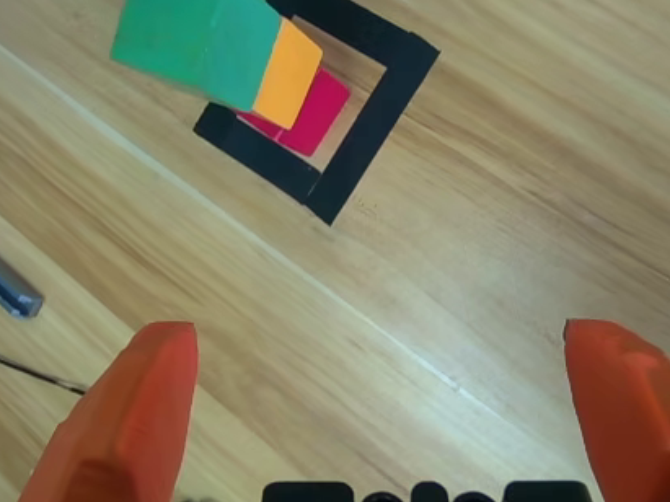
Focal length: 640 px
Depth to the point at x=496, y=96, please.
0.310 meters

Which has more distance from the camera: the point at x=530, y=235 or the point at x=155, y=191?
The point at x=155, y=191

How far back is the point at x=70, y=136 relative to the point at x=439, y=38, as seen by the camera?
0.084 meters

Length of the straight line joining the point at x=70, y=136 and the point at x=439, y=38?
0.233 meters

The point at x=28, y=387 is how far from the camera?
0.410 meters

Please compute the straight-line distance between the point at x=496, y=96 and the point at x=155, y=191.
0.199 meters

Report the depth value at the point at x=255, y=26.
0.248 meters

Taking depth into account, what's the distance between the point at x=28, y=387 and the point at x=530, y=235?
0.324 meters

